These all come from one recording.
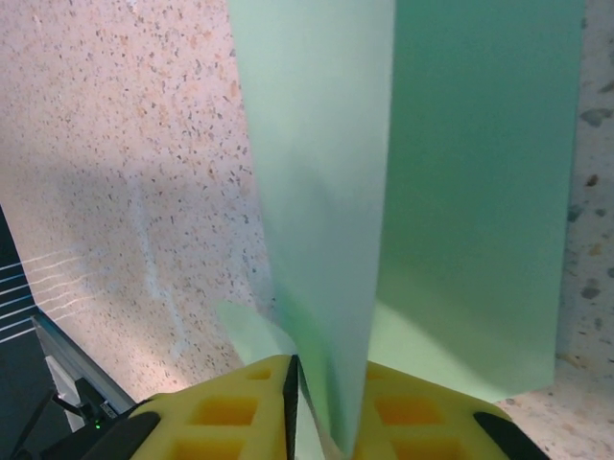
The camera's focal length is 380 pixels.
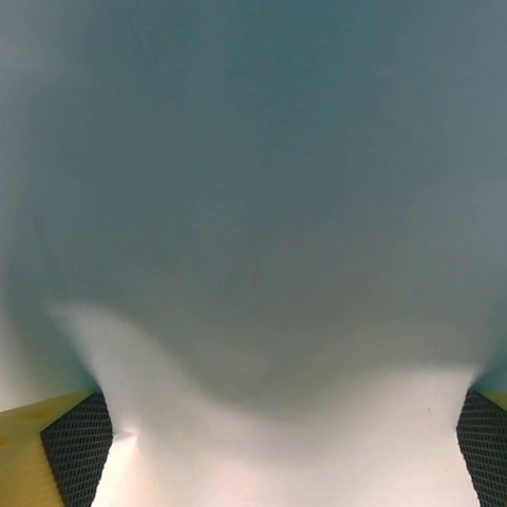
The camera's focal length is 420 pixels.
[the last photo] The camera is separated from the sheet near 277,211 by 0.07 m.
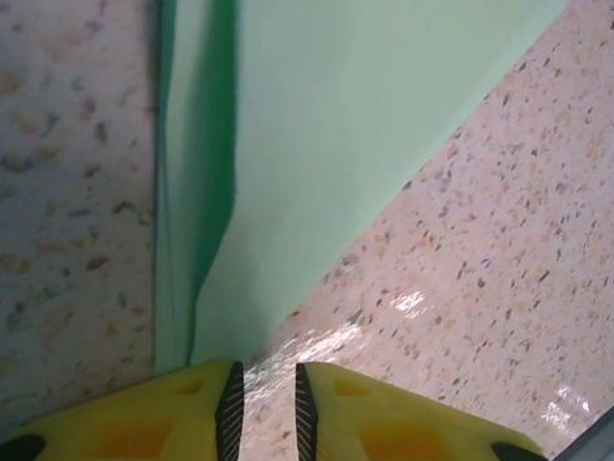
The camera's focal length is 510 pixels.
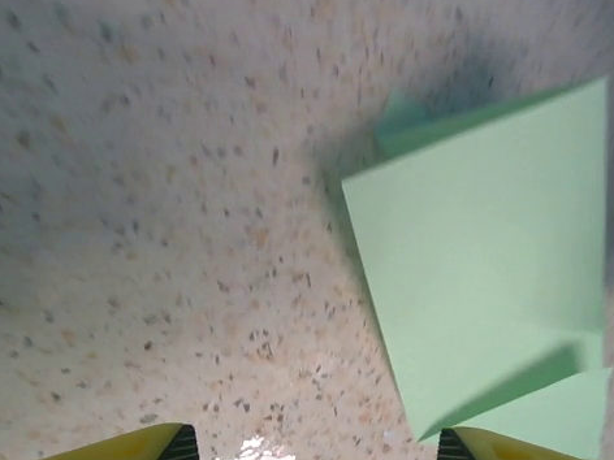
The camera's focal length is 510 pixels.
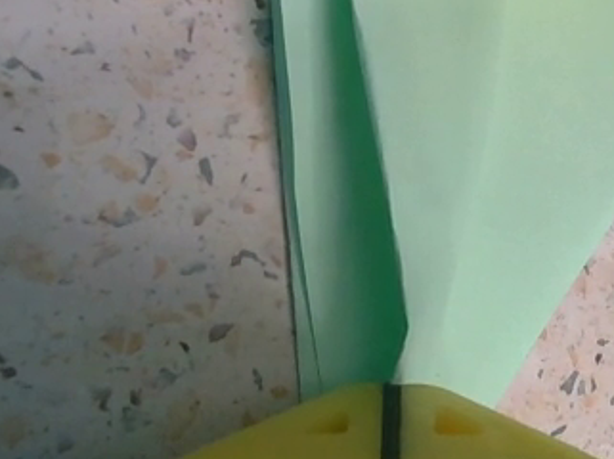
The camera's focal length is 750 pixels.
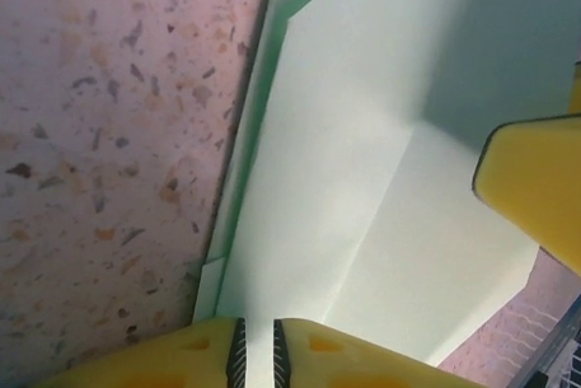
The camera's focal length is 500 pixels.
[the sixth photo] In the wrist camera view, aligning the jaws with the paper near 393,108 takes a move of 0.03 m right and 0.04 m up.
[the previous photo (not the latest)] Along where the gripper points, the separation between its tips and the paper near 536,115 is 0.03 m.
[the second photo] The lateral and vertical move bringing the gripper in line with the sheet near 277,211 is 0.00 m left and 0.05 m up.
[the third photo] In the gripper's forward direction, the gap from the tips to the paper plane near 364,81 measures 0.02 m.
